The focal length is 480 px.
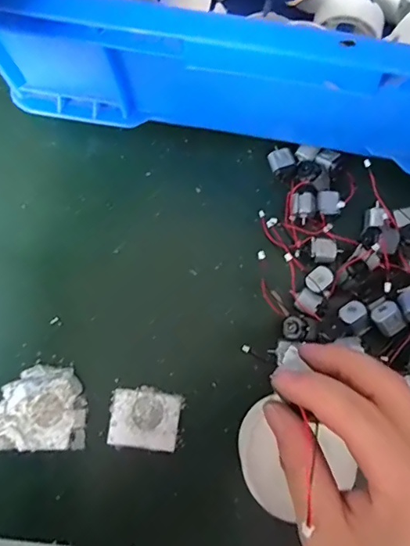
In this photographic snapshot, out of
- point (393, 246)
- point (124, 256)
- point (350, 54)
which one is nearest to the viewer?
point (350, 54)

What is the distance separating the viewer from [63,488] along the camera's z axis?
34.4cm

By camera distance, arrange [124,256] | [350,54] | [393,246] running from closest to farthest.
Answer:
1. [350,54]
2. [393,246]
3. [124,256]

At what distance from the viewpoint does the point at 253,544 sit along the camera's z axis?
33.0 centimetres

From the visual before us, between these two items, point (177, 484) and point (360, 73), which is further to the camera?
point (177, 484)

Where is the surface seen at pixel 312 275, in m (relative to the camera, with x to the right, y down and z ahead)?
(0.077, 0.001, 0.341)

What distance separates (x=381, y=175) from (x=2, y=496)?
360mm

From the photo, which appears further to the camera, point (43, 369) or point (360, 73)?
point (43, 369)

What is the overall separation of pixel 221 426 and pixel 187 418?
2.4cm

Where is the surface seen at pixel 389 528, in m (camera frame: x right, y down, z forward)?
(0.064, 0.088, 0.174)

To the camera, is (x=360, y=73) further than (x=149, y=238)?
No

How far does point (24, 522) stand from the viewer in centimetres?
34.2

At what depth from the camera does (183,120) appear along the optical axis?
36.5 cm

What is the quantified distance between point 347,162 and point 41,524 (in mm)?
329

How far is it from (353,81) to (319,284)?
14.4 cm

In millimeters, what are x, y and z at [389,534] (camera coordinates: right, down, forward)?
(64, 90, 174)

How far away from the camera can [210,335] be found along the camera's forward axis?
361 mm

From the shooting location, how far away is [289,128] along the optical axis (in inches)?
13.96

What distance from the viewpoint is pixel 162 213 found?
1.250 ft

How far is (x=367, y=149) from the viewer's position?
0.35 meters

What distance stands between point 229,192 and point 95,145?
0.12 metres

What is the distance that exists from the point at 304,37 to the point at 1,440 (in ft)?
1.06

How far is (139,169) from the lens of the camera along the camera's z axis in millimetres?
387
